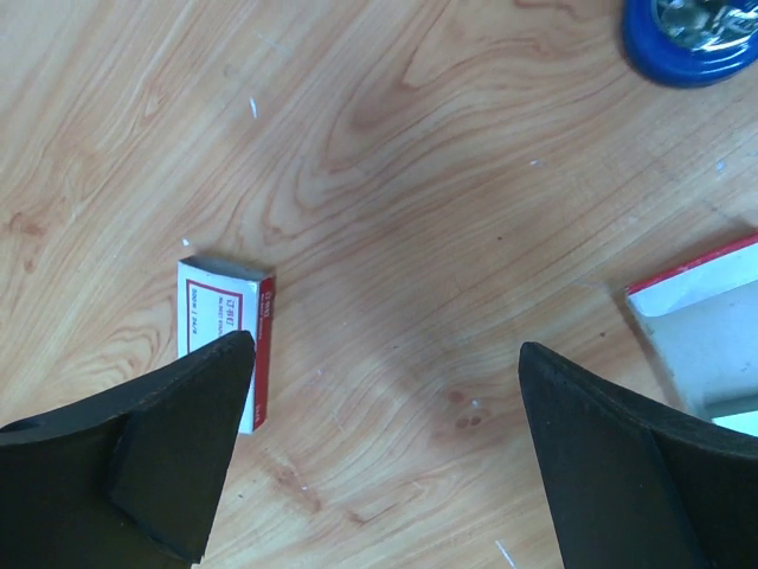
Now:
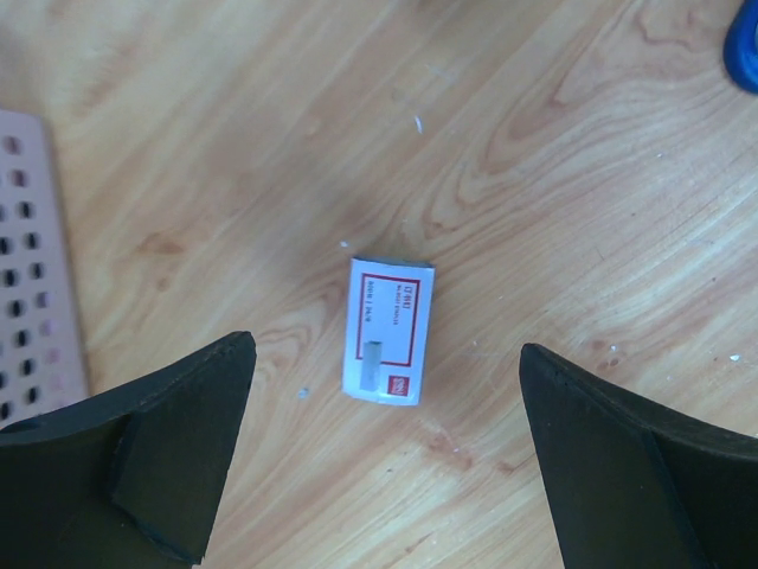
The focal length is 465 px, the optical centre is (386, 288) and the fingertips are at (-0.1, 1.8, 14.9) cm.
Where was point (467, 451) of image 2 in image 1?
[315, 491]
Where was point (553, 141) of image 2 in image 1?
[403, 136]
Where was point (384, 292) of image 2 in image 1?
[207, 303]
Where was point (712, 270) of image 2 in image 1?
[600, 323]
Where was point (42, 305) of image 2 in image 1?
out of view
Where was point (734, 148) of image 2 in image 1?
[634, 160]
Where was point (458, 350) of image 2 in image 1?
[303, 378]
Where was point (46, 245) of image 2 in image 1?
out of view
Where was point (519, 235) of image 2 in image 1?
[364, 250]
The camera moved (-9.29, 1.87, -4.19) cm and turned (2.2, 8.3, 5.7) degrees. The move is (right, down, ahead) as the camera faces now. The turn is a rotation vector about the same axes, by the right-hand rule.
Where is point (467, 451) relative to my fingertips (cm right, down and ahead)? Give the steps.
Match in image 1: (315, 491)
Lens distortion: small
With the camera's turn undone = (315, 491) rotated by (-2.2, -8.3, -5.7) degrees = (265, 529)
Parallax in x = 265 - 467 = -202 px
Pixels from centre = 265 - 386 = -121 px
Depth = (focal length × move right - pixels from centre × move ahead) / parallax = (465 × (-9.29) - (-121) × (-4.19)) / (-202) = (-4319.85 - 506.99) / (-202) = -4826.84 / (-202) = 23.9 cm
Right of the camera = (x - centre x) × depth / focal length = (467 - 386) × 23.9 / 465 = 4.2 cm
Down from the camera = (y - centre y) × depth / focal length = (451 - 288) × 23.9 / 465 = 8.4 cm
From the fingertips = (right, down, depth) - fingertips = (4.2, 8.4, 23.9) - (-0.1, 1.8, 14.9) = (4.3, 6.6, 9.0) cm
Between the fingers? no
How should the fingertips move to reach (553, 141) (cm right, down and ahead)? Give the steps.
Match in image 1: (403, 136)
Lens distortion: small
With the camera's turn undone = (403, 136) rotated by (-2.2, -8.3, -5.7) degrees = (321, 157)
Parallax in x = 321 - 553 = -232 px
Pixels from centre = 321 - 386 = -65 px
Depth = (focal length × move right - pixels from centre × move ahead) / parallax = (465 × (-9.29) - (-65) × (-4.19)) / (-232) = (-4319.85 - 272.35) / (-232) = -4592.2 / (-232) = 19.8 cm
Right of the camera = (x - centre x) × depth / focal length = (553 - 386) × 19.8 / 465 = 7.1 cm
Down from the camera = (y - centre y) × depth / focal length = (141 - 288) × 19.8 / 465 = -6.3 cm
From the fingertips = (right, down, depth) - fingertips = (7.1, -6.3, 19.8) - (-0.1, 1.8, 14.9) = (7.2, -8.1, 4.9) cm
Between the fingers? no
